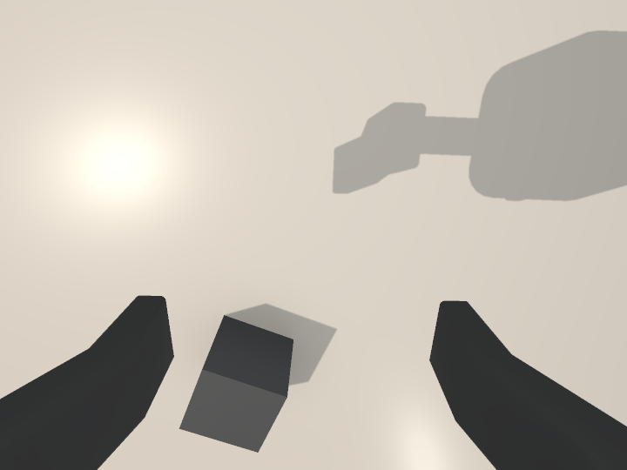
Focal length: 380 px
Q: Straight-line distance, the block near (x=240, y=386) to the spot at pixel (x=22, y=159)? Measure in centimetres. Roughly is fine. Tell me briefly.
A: roughly 16 centimeters
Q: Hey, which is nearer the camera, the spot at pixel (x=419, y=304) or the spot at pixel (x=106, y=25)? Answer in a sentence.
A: The spot at pixel (x=106, y=25) is closer.
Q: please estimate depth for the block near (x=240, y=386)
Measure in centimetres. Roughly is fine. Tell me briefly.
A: Around 19 centimeters.
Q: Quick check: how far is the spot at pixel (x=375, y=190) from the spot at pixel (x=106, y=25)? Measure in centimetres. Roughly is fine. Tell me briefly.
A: Around 14 centimeters.
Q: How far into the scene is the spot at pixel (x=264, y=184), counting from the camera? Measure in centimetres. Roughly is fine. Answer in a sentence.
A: It's about 19 centimeters away.
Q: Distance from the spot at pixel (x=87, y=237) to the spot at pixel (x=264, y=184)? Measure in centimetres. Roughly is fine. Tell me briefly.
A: Just about 10 centimeters.
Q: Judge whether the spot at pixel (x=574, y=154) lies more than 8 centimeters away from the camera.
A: yes
